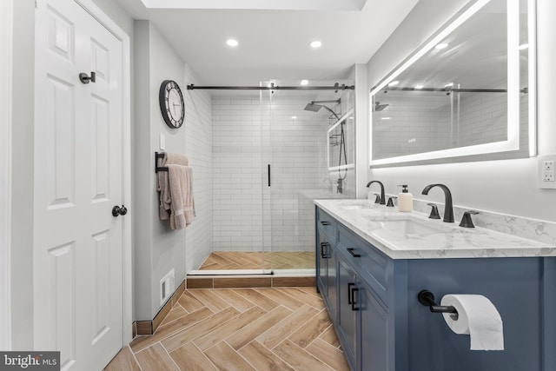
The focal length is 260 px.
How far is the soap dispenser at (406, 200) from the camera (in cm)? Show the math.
Edges: (405, 184), (405, 212)
True size: about 18.9 cm
Apparent size = 212 - 184 = 28 px
Distance = focal length * true size / apparent size = 260 * 18.9 / 28 = 175.5 cm
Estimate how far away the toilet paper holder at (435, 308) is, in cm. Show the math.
Edges: (418, 293), (457, 319)
True size: about 14.8 cm
Apparent size = sqrt((457 - 418)^2 + (319 - 293)^2) = 47 px
Distance = focal length * true size / apparent size = 260 * 14.8 / 47 = 81.9 cm
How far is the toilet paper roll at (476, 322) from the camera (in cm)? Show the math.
Edges: (445, 321), (502, 321)
True size: about 16.0 cm
Apparent size = 502 - 445 = 57 px
Distance = focal length * true size / apparent size = 260 * 16.0 / 57 = 73.0 cm
